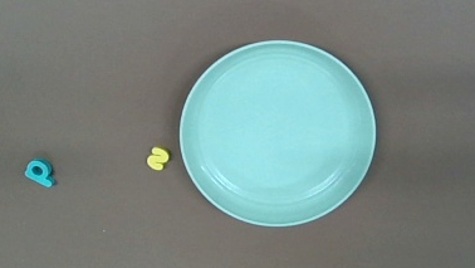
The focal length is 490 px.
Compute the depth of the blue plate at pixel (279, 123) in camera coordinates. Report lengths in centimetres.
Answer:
About 51.0 centimetres
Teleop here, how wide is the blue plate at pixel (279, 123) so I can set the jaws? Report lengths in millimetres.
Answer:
About 198 millimetres
